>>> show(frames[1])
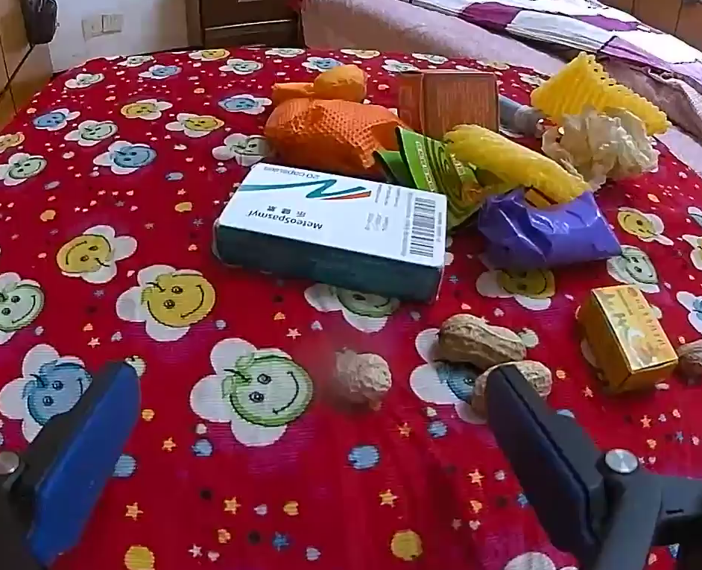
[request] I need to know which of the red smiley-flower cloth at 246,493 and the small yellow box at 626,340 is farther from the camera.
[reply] The small yellow box.
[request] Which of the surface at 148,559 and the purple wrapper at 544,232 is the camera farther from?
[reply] The purple wrapper at 544,232.
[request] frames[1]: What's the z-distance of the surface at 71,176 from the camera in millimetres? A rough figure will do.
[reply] Around 221 mm.
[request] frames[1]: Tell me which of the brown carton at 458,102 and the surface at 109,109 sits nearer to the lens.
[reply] The brown carton at 458,102.
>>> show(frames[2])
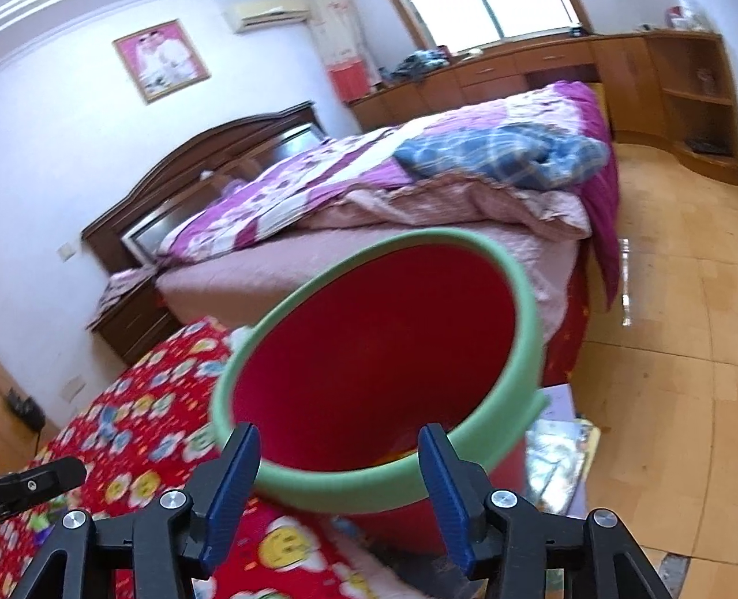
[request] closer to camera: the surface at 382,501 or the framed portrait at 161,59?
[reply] The surface at 382,501.
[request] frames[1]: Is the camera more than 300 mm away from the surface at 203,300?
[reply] No.
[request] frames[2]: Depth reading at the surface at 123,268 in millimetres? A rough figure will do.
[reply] Around 1797 mm.
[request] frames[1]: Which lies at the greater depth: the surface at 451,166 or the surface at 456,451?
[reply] The surface at 451,166.
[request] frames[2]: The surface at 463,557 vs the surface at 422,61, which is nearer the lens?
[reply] The surface at 463,557.
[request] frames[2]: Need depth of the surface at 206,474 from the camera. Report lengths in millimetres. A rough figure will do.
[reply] Around 78 mm.
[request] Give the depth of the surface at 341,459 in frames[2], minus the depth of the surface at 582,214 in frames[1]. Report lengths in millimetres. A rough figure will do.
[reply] 181 mm.
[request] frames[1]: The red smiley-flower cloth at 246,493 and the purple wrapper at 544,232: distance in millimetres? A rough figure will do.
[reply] Around 148 mm.
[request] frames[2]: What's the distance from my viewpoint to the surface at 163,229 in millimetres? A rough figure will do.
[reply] Around 1890 mm.
